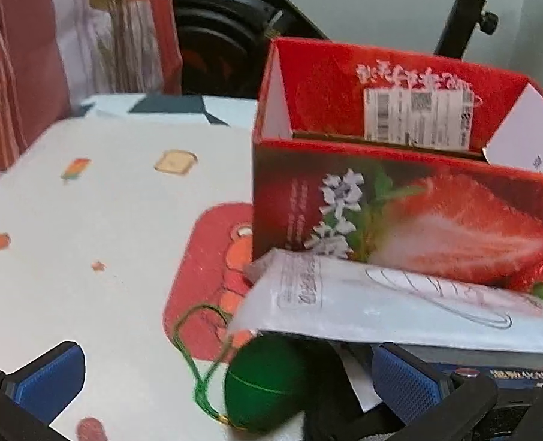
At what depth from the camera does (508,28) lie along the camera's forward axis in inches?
43.67

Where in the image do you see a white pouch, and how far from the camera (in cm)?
(416, 310), 23.2 cm

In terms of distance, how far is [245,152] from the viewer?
0.514 meters

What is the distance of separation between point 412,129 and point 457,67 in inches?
3.70

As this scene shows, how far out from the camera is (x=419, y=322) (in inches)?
8.84

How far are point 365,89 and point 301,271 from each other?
293 mm

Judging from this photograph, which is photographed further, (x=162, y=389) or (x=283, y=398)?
(x=162, y=389)

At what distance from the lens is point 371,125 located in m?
0.506

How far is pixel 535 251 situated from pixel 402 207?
13.2 centimetres

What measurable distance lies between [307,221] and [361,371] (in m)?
0.114

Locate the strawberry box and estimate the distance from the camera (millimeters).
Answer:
[428, 220], 312 millimeters

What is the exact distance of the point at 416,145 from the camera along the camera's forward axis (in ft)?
1.696

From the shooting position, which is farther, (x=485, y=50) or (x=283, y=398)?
(x=485, y=50)

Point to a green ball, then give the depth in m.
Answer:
[266,391], 0.243 m

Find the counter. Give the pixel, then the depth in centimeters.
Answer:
(92, 220), 41.1 centimeters

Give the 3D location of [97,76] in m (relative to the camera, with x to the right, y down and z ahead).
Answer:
(-0.270, -0.231, 0.646)

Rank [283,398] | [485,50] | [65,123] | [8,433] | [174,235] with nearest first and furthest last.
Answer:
[8,433] < [283,398] < [174,235] < [65,123] < [485,50]

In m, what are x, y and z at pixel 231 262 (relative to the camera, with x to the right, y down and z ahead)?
(-0.034, 0.036, 0.380)

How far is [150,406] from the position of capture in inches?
10.74

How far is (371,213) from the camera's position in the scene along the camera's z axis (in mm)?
312

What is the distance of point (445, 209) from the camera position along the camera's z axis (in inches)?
12.00
